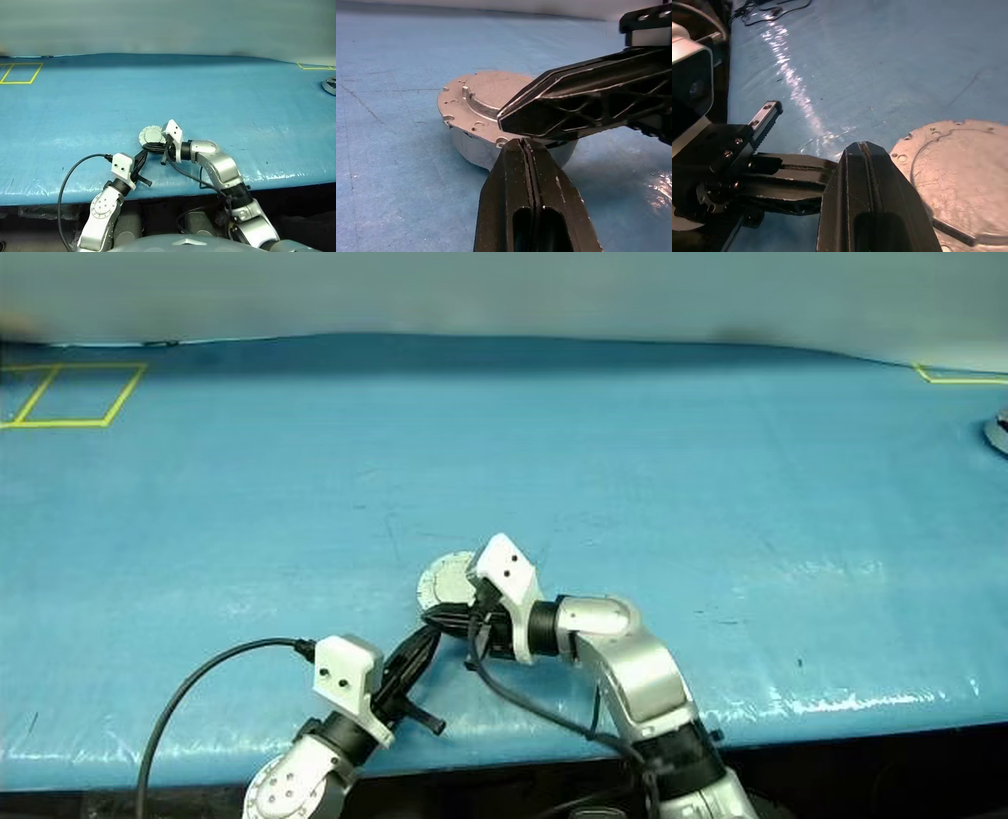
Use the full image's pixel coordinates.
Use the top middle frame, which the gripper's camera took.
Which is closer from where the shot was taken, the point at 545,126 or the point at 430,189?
the point at 545,126

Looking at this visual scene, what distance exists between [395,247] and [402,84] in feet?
0.559

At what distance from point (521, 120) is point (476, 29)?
401mm

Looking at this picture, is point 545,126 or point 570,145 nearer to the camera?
point 545,126

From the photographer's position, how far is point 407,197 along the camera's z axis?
11.6 centimetres

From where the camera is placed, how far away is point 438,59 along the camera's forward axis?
0.945ft

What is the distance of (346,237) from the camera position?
9.6cm

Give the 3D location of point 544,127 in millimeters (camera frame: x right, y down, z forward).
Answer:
(18, 1, 93)

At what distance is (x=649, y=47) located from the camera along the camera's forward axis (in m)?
0.091

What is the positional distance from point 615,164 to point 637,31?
3.97 inches

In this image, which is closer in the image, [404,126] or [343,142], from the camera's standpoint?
[343,142]

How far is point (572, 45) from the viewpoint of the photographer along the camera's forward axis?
1.391 feet

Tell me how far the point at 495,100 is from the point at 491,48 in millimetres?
249

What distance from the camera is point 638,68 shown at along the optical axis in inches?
3.38

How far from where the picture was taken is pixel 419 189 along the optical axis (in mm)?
122

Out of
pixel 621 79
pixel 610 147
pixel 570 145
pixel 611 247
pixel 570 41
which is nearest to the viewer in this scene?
pixel 621 79

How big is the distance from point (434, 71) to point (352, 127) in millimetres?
123

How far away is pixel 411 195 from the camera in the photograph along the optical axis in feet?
0.386

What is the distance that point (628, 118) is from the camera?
0.088m

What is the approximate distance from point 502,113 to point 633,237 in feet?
0.325

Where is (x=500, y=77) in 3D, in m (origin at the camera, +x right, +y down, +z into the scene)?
(-0.002, -0.036, 0.157)

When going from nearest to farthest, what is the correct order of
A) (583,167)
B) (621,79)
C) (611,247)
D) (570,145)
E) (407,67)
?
(621,79)
(611,247)
(570,145)
(583,167)
(407,67)

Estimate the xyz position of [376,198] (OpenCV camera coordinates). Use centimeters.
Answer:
(-6.9, 3.9, 11.4)
